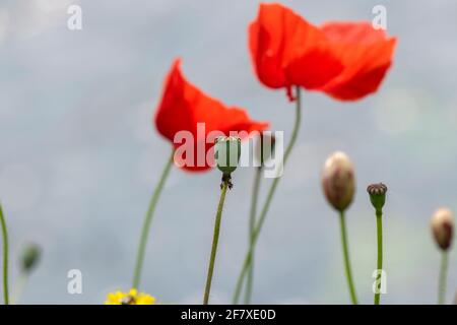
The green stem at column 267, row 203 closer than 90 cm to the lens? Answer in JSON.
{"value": true}
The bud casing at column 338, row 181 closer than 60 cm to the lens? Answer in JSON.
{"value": true}
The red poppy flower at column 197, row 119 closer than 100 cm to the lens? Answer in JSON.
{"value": true}
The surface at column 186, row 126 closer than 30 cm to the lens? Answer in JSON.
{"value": false}
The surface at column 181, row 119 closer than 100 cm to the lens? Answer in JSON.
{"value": true}
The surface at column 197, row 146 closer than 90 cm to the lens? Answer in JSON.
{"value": true}
